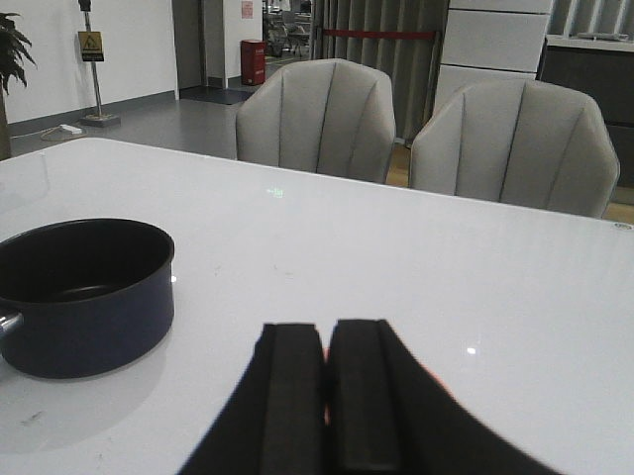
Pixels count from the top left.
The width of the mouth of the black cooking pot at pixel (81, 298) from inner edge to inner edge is 0.160 meters.
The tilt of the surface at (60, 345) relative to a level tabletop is 87 deg.
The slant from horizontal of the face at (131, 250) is 88 deg.
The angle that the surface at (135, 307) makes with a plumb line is 10 deg.
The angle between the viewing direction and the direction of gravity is 64 deg.
